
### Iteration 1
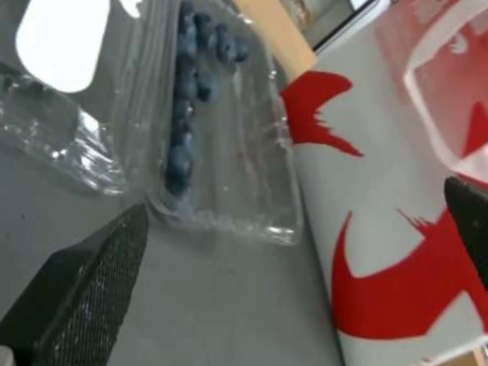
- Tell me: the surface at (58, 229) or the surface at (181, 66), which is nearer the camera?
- The surface at (58, 229).
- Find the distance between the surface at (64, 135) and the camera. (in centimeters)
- 18.6 cm.
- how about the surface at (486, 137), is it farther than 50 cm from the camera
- Nope.

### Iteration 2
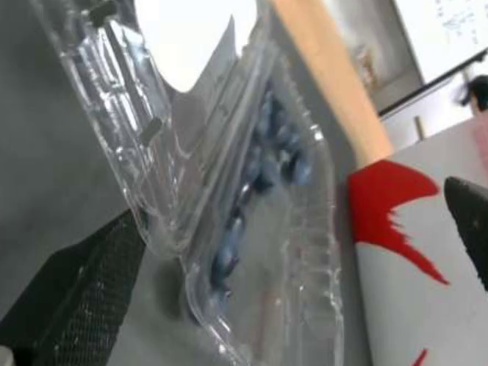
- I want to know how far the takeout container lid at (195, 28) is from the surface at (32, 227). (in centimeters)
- 15.7 cm.
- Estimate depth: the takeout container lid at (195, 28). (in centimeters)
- 24.7 cm.
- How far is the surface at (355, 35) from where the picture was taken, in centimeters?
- 301.1 cm.

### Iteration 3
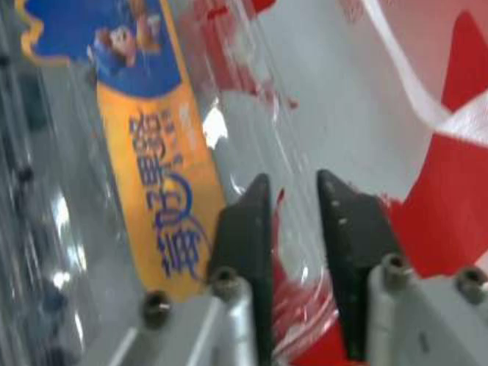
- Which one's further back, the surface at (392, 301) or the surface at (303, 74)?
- The surface at (303, 74).
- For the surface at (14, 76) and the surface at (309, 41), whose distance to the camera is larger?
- The surface at (309, 41).
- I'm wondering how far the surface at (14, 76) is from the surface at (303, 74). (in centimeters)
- 17.4 cm.
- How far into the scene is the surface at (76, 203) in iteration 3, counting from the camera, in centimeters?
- 17.6 cm.
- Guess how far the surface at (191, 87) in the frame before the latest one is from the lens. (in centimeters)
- 22.4 cm.
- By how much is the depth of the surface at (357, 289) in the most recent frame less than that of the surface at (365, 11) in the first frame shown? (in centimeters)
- 293.0 cm.
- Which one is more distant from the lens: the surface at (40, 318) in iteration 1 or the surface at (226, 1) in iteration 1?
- The surface at (226, 1) in iteration 1.
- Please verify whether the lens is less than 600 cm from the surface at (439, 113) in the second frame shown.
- Yep.
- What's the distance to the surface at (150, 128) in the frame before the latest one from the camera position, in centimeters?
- 18.7 cm.
